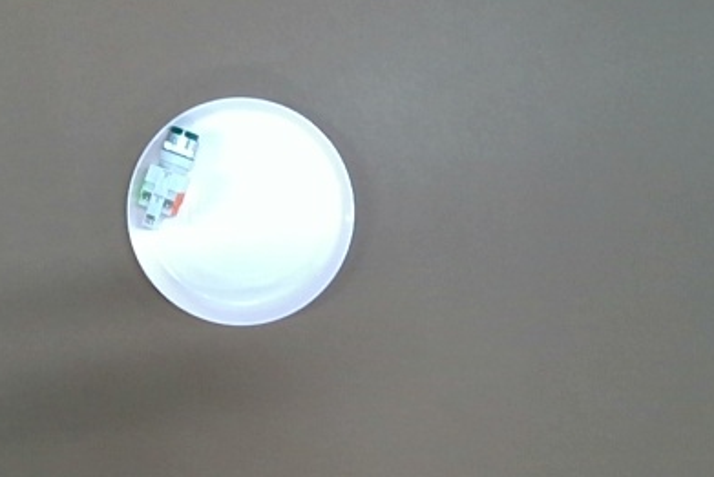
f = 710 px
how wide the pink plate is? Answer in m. 0.184 metres.
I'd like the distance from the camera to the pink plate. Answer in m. 0.589 metres.
